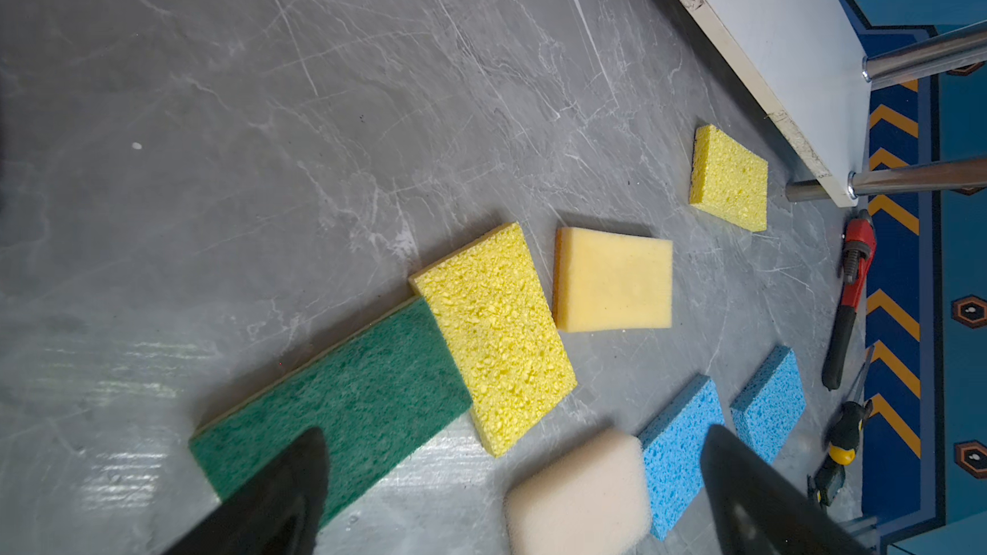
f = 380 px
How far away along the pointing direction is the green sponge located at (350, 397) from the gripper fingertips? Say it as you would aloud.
Three inches
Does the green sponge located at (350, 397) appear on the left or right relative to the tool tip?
Left
